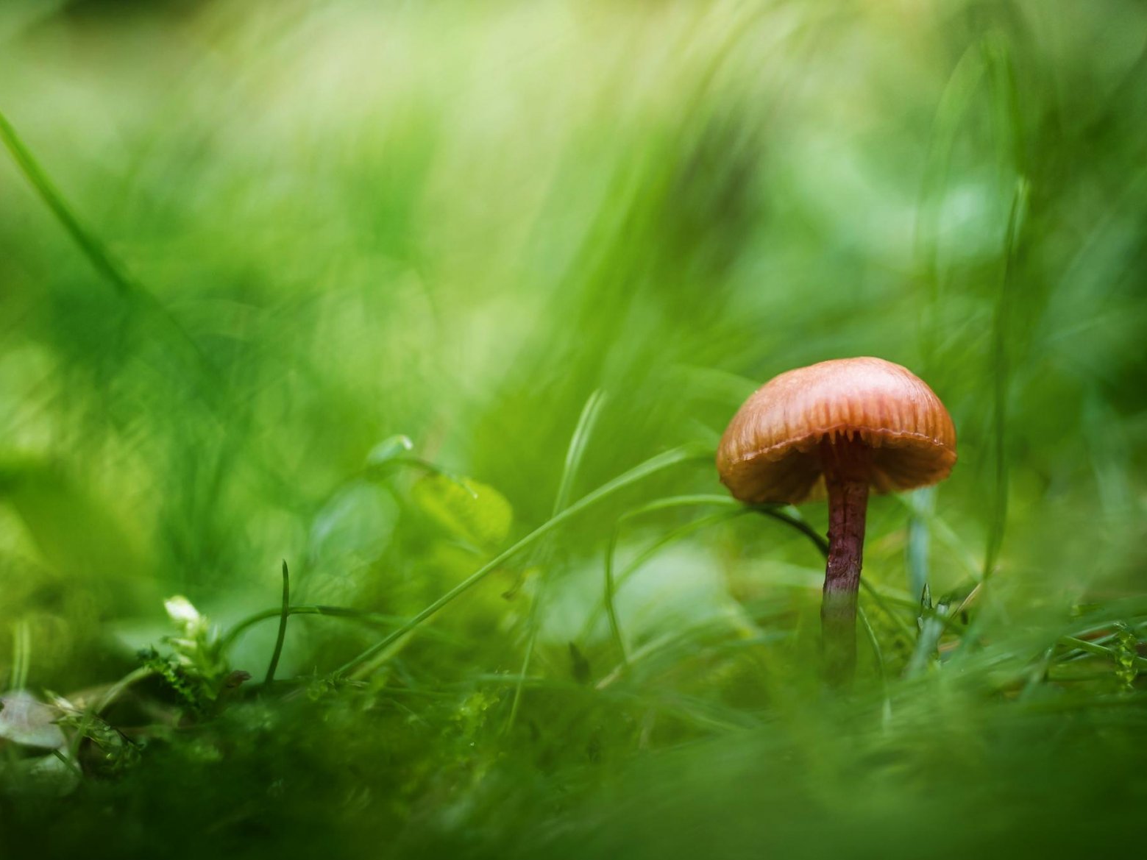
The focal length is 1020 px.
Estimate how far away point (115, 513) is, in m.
0.16
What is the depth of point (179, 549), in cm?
15.8
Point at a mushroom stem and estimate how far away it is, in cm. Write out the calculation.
Pixel: (844, 553)
Endpoints: (840, 682), (847, 440)
Span in pixels = sqrt((847 - 840)**2 + (682 - 440)**2) = 242 px
True span ~ 3.0 cm
Depth = focal length * true span / span in pixels = 1020 * 3.0 / 242 = 12.6 cm
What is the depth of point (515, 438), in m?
0.18
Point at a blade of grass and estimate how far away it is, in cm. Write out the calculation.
Pixel: (509, 552)
Endpoints: (330, 677), (685, 448)
Span in pixels = sqrt((685 - 330)**2 + (677 - 448)**2) = 422 px
True span ~ 5.3 cm
Depth = focal length * true span / span in pixels = 1020 * 5.3 / 422 = 12.8 cm
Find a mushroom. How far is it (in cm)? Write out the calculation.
Pixel: (839, 463)
Endpoints: (826, 677), (845, 360)
Span in pixels = sqrt((845 - 826)**2 + (677 - 360)**2) = 318 px
True span ~ 3.8 cm
Depth = focal length * true span / span in pixels = 1020 * 3.8 / 318 = 12.2 cm
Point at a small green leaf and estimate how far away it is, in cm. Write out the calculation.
Pixel: (465, 507)
Endpoints: (415, 484), (510, 527)
Span in pixels = sqrt((510 - 415)**2 + (527 - 484)**2) = 104 px
True span ~ 1.5 cm
Depth = focal length * true span / span in pixels = 1020 * 1.5 / 104 = 14.7 cm
